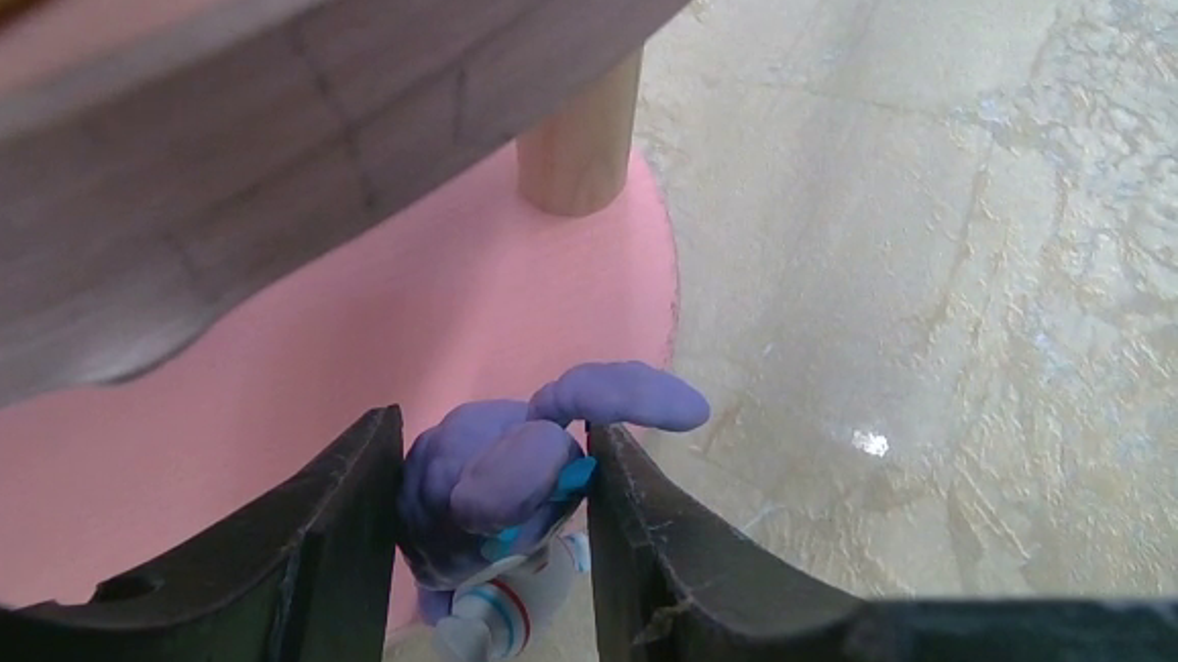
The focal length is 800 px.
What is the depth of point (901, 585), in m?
0.199
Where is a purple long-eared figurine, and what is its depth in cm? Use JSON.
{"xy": [496, 477], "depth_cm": 12.3}
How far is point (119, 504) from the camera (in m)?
0.184
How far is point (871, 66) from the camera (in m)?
0.271
